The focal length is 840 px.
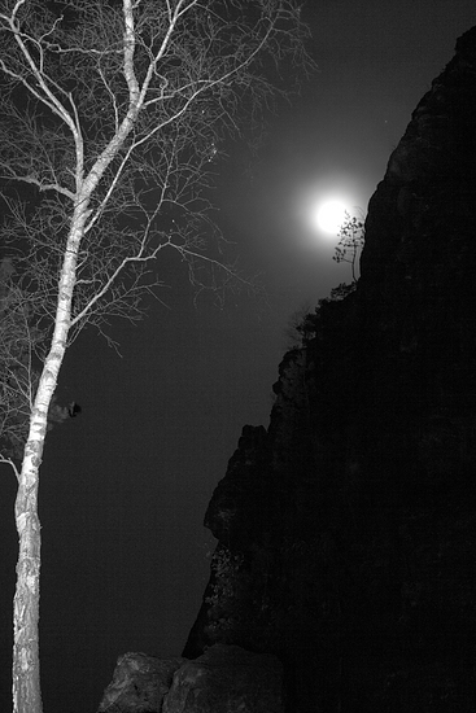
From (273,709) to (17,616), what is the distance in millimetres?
3940

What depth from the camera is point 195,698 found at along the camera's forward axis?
7.44 meters

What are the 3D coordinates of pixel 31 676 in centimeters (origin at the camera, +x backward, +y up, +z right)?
(-980, -351, -227)

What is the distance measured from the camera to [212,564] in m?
13.9

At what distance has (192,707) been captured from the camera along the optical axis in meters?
7.41

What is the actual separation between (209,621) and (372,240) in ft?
19.6

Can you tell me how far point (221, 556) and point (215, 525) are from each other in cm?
75

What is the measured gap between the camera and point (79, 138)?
12.0m

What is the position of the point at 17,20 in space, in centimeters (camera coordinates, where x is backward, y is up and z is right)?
(-1223, 502, -328)

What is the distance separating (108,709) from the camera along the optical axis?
29.3 ft

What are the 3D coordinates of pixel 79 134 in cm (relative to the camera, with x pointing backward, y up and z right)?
(-1205, 325, -230)

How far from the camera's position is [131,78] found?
12.2 metres

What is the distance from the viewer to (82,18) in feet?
40.8

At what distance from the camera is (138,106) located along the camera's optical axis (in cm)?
1207

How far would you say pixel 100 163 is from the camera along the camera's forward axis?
11.8 metres

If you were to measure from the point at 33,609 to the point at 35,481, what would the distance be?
4.69 ft
